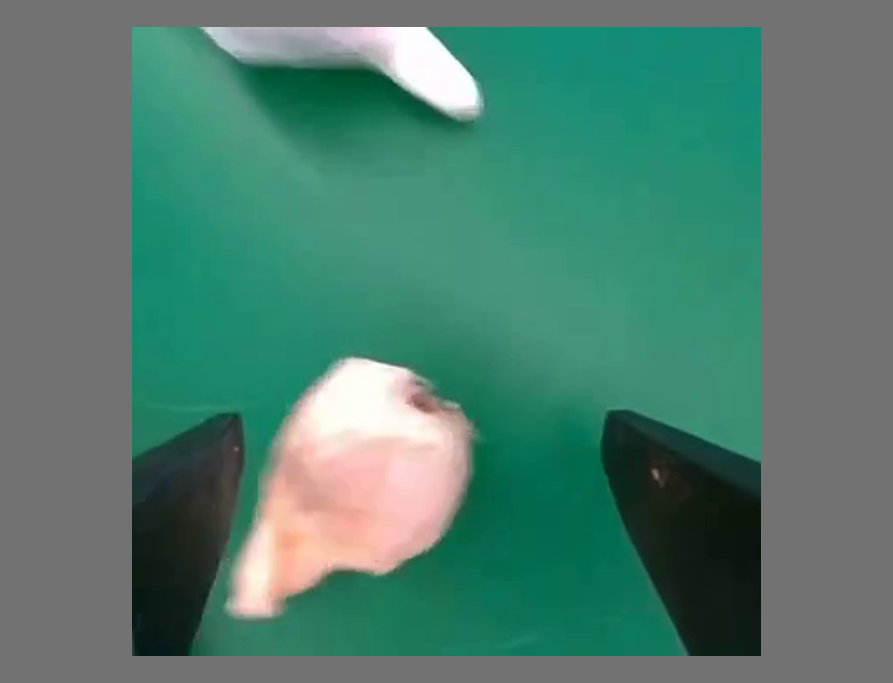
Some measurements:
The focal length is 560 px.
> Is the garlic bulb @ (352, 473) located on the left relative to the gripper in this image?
yes
